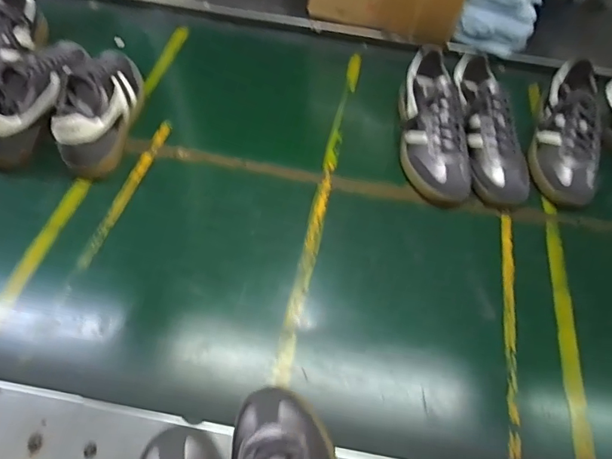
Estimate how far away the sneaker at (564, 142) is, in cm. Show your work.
Edges: (565, 62), (565, 206)
True size across the line of sight ≈ 23.9 cm
Size in the image = 206 - 62 = 144 px
Focal length ≈ 460 px
Distance from the camera = focal length × true size / size in the image = 460 × 23.9 / 144 = 76.3 cm
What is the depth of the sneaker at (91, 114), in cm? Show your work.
Edges: (120, 51), (74, 173)
True size across the line of sight ≈ 20.3 cm
Size in the image = √((120 - 74)² + (173 - 51)²) = 130 px
Distance from the camera = focal length × true size / size in the image = 460 × 20.3 / 130 = 71.8 cm
